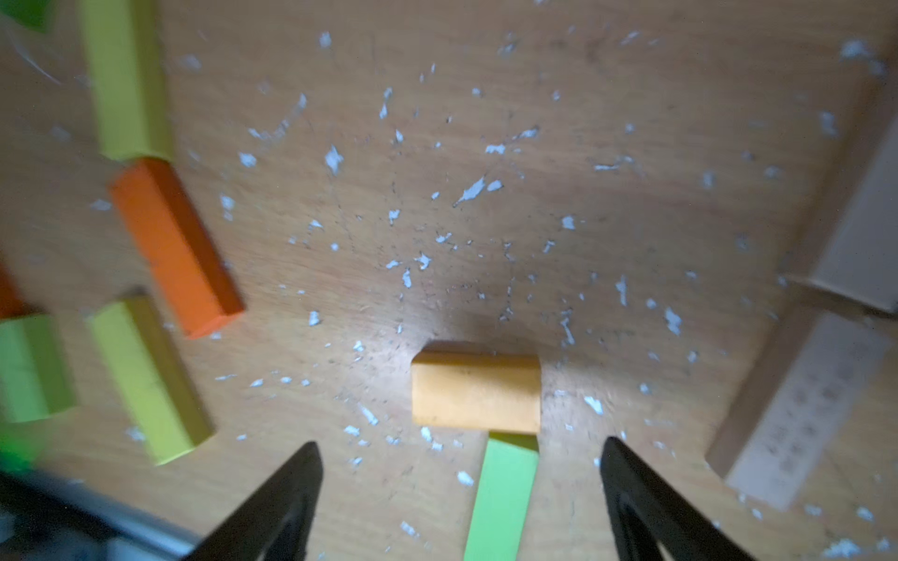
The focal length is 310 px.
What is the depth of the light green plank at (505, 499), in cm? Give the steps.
Physical size ≈ 2.5 cm
Edge pixels: (476, 493), (528, 504)
Size in pixels = √((528 − 476)² + (504 − 493)²) = 53 px
Distance from the camera = focal length × physical size / size in pixels = 310 × 2.5 / 53 = 14.6 cm
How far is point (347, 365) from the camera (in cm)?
16.9
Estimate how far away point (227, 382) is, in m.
0.183
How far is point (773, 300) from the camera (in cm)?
13.1
